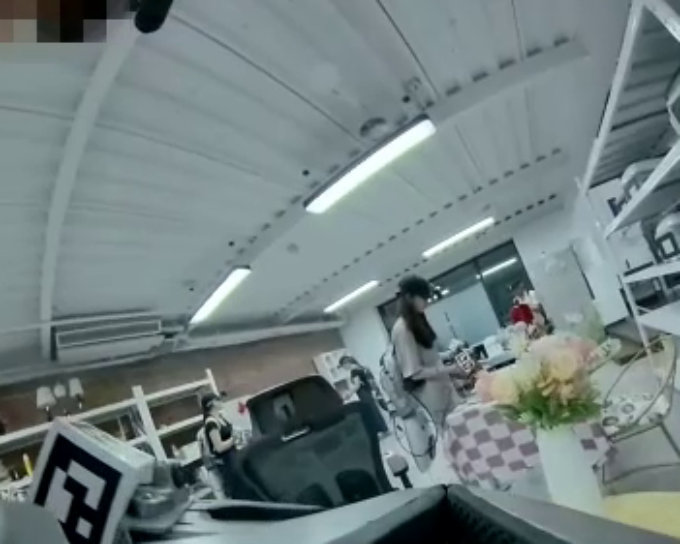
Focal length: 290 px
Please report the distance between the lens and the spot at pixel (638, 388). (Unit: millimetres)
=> Roughly 1423 mm.
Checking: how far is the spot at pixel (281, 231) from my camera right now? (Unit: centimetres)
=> Roughly 319.5 cm.
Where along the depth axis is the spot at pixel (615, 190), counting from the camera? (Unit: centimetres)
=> Roughly 370.2 cm.
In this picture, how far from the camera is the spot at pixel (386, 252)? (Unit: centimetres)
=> Roughly 480.3 cm.
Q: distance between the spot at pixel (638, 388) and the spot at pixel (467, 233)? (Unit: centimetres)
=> Roughly 327.9 cm.
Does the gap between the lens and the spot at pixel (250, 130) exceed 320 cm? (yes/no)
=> No.
